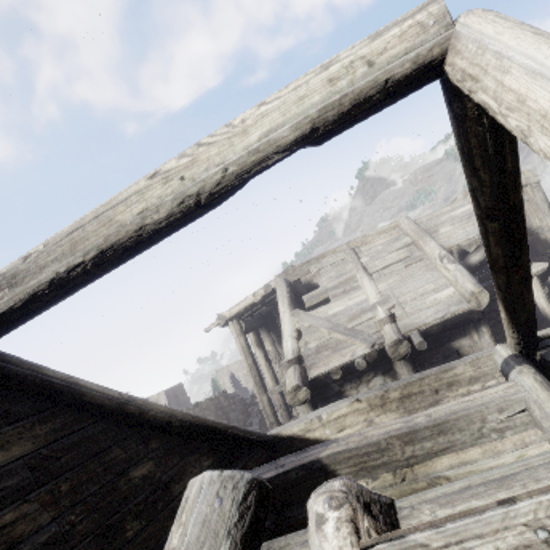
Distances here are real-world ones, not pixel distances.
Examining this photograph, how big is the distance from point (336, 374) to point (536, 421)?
24.8 feet

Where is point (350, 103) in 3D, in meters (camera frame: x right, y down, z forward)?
(0.51, -1.11, 3.36)

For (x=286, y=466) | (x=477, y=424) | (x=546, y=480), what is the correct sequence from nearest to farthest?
(x=546, y=480)
(x=477, y=424)
(x=286, y=466)

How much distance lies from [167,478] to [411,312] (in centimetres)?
776

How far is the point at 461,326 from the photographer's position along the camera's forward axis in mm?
11991

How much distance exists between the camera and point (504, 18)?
2736 mm

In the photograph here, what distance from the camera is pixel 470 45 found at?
277cm

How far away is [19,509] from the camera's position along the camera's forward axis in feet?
14.7

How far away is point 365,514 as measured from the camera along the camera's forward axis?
1392 mm

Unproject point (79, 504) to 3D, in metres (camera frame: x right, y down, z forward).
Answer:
(-1.74, 2.12, 4.98)

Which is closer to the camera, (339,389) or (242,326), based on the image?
(339,389)

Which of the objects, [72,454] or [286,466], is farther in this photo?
[286,466]

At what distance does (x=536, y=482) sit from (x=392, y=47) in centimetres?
304

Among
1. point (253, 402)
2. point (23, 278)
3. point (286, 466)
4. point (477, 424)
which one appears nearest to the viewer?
point (23, 278)

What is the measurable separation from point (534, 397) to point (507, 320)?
1461 mm

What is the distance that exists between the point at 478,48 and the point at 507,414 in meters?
3.93

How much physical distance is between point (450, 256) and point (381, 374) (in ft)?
12.5

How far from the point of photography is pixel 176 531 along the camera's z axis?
1618 mm

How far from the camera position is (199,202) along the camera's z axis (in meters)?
3.86

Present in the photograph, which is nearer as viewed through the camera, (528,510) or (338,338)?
(528,510)

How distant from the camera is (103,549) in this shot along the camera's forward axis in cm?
493

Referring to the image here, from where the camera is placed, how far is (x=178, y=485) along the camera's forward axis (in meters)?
6.28

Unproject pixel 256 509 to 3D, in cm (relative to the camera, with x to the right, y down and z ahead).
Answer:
(-5, 78, 169)
